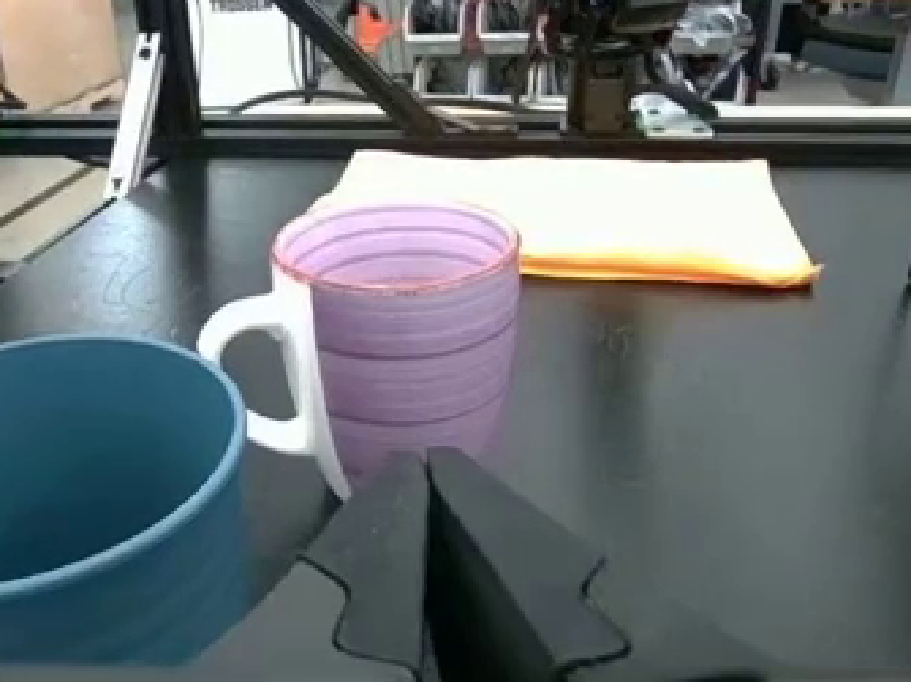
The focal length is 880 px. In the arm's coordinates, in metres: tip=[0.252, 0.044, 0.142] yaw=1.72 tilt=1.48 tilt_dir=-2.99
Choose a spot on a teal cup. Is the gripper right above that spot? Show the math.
Teal cup: at (14, 493)
Spot straight below the gripper: below the image
Gap right in the image ≈ -0.089 m
Gap up in the image ≈ 0.081 m
Image right, in the arm's axes = (cos(yaw), sin(yaw)) = (cos(1.72), sin(1.72)) = (-0.149, 0.989)
Image up, in the arm's axes = (-sin(yaw), cos(yaw)) = (-0.989, -0.149)
Move = gap right × image right + gap up × image up = -0.089 × (-0.149, 0.989) + 0.081 × (-0.989, -0.149) = (-0.067, -0.100) m
Target = tip + move = (0.252, 0.044) + (-0.067, -0.100) = (0.185, -0.056) m
Distance to move = √((-0.067)² + (-0.100)²) = 0.120 m
Lined up (within 0.02 m)? 0.120 ≥ 0.02, so no
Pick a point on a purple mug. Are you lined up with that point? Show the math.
Purple mug: at (395, 343)
Spot straight below the gripper: below the image
Gap right in the image ≈ 0.006 m
Gap up in the image ≈ 0.159 m
Image right, in the arm's axes = (cos(yaw), sin(yaw)) = (cos(1.72), sin(1.72)) = (-0.149, 0.989)
Image up, in the arm's axes = (-sin(yaw), cos(yaw)) = (-0.989, -0.149)
Move = gap right × image right + gap up × image up = 0.006 × (-0.149, 0.989) + 0.159 × (-0.989, -0.149) = (-0.158, -0.018) m
Target = tip + move = (0.252, 0.044) + (-0.158, -0.018) = (0.094, 0.026) m
Distance to move = √((-0.158)² + (-0.018)²) = 0.159 m
Lined up (within 0.02 m)? 0.159 ≥ 0.02, so no
